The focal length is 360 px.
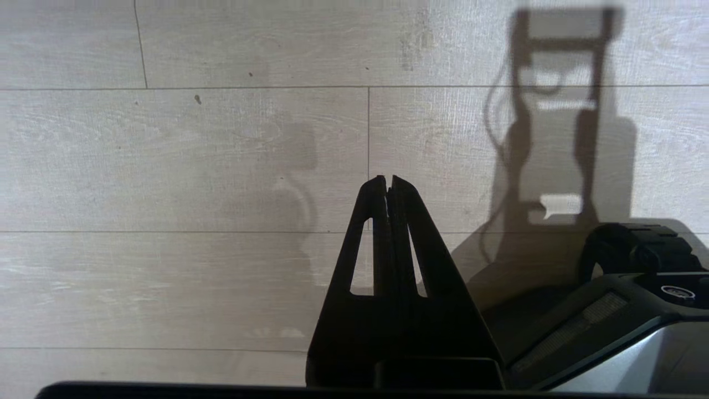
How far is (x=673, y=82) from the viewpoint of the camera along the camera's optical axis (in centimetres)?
44.3

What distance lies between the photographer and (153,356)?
0.568 m

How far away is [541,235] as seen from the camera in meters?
0.502

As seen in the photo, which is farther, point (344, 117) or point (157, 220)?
point (157, 220)

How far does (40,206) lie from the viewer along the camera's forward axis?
0.504 m

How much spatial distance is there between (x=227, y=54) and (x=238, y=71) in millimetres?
24

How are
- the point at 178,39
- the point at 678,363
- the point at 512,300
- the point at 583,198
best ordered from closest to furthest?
the point at 678,363, the point at 178,39, the point at 583,198, the point at 512,300

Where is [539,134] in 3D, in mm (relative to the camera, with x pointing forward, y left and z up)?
(465, -237, 87)

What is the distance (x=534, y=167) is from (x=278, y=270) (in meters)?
0.382

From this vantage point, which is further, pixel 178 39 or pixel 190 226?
pixel 190 226

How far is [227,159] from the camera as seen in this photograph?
481 mm

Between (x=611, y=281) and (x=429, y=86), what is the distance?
28.8cm

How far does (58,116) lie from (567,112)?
0.663 metres

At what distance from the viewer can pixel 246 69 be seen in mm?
450

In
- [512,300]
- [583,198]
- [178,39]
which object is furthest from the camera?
[512,300]

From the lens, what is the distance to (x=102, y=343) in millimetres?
564

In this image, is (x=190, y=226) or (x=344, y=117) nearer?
(x=344, y=117)

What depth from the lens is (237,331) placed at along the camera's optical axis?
0.552m

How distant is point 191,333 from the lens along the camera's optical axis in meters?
0.555

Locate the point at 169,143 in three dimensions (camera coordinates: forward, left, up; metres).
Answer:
(0.476, 0.250, 0.078)

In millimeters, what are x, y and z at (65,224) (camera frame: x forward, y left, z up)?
(511, 420, -33)

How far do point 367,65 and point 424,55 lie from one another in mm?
71

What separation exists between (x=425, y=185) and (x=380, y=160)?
0.227 feet
